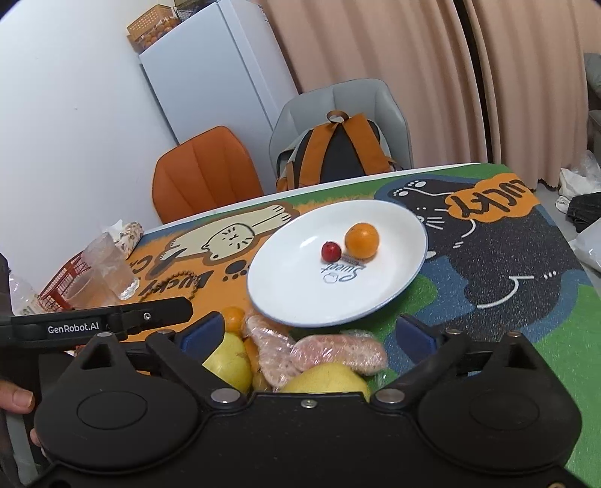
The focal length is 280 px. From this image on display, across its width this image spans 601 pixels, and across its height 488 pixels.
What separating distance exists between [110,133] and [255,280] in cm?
106.7

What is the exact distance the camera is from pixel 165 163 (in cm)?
110.7

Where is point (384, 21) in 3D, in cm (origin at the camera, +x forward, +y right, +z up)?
(103.2, 38.4, 113.7)

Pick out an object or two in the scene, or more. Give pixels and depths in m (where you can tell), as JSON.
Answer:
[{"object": "red basket", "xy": [62, 285]}, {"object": "small red fruit", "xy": [331, 250], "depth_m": 0.338}, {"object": "white plate", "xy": [293, 293], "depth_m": 0.320}]

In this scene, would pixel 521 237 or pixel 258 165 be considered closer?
pixel 521 237

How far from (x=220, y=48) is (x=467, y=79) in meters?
1.20

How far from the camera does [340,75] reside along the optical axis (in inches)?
51.11

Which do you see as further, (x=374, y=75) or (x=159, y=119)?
(x=374, y=75)

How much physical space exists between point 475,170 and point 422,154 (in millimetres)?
1153

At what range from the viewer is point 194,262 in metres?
0.48

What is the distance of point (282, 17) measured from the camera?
1.11m

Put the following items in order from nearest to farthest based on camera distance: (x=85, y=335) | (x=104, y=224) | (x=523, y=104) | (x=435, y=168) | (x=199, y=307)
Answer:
(x=85, y=335)
(x=199, y=307)
(x=435, y=168)
(x=104, y=224)
(x=523, y=104)

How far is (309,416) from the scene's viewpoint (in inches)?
2.04

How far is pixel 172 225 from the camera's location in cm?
70.6

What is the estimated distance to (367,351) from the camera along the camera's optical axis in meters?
0.21

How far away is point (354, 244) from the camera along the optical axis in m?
0.31

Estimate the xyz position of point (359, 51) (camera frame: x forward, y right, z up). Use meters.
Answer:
(1.186, 0.268, 1.021)

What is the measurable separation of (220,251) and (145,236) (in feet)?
1.36
